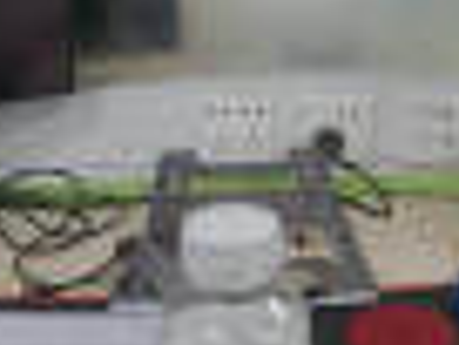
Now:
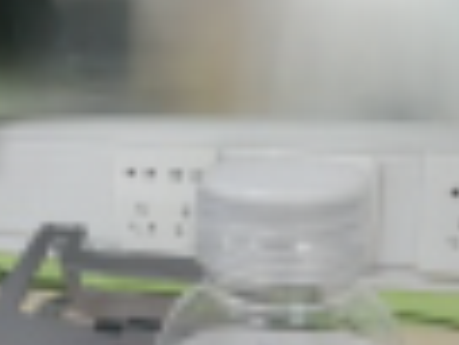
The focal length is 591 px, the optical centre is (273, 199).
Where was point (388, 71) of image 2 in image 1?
[371, 39]
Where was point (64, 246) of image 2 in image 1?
[182, 167]
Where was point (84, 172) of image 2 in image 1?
[175, 116]
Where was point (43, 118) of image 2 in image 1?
[134, 80]
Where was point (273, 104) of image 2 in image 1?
[299, 63]
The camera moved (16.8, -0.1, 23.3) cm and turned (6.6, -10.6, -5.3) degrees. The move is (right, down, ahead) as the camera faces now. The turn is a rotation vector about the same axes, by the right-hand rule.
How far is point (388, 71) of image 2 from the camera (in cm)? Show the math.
In image 1: (371, 39)
Lens distortion: too large to triangulate
Estimated depth ≈ 42.3 cm
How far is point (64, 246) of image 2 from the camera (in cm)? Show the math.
In image 1: (182, 167)
Lens distortion: too large to triangulate
Estimated depth ≈ 39.7 cm
